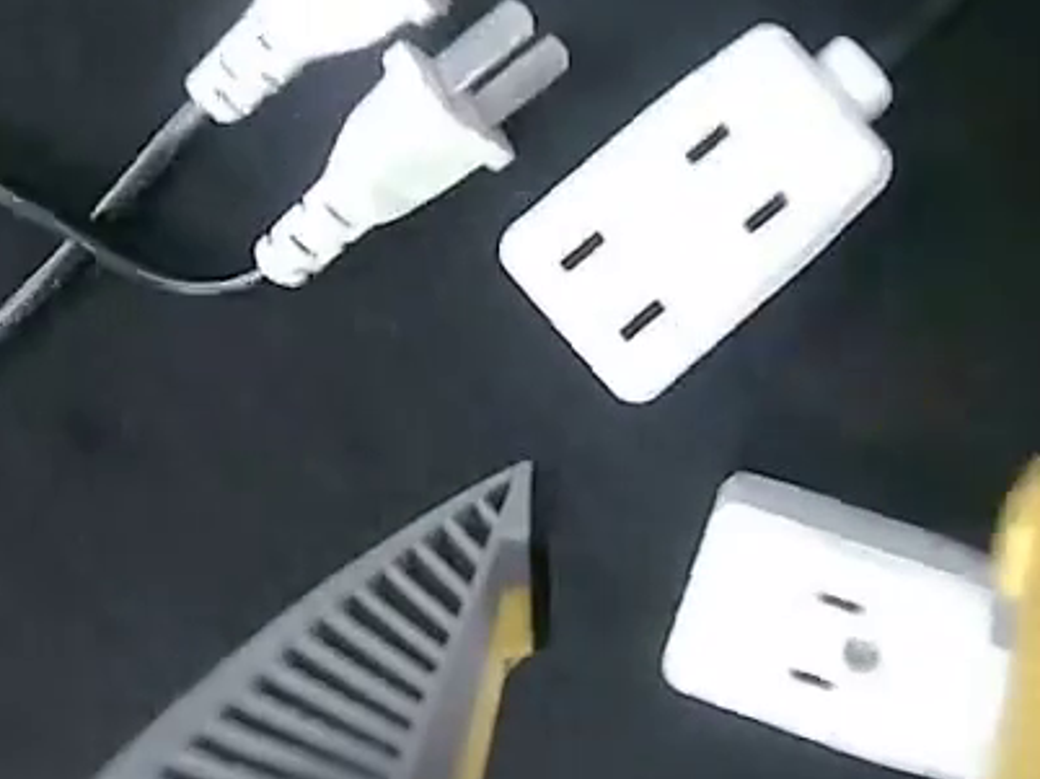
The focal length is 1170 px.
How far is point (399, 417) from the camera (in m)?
0.18
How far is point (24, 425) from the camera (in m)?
0.19
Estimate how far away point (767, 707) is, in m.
0.17
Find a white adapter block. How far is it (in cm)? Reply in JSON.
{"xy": [751, 164], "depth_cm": 15.3}
